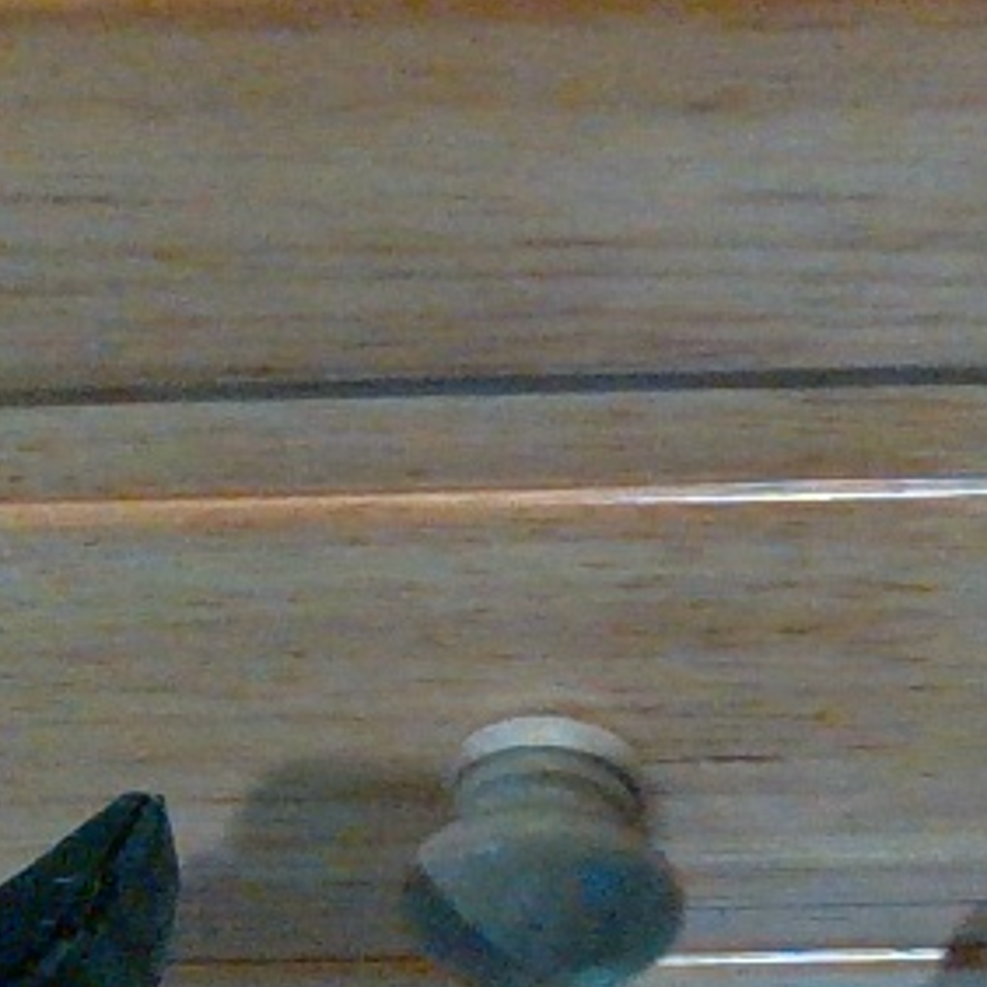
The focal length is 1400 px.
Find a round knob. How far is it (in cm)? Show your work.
Location: (544, 866)
Opposite edges: (449, 818), (680, 920)
Apparent size = √((680 - 449)² + (920 - 818)²) = 253 px
True size ≈ 2.2 cm
Depth = focal length · true size / apparent size = 1400 · 2.2 / 253 = 12.2 cm
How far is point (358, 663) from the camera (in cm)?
11.9
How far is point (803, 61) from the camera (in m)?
0.082
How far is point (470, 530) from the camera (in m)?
0.109
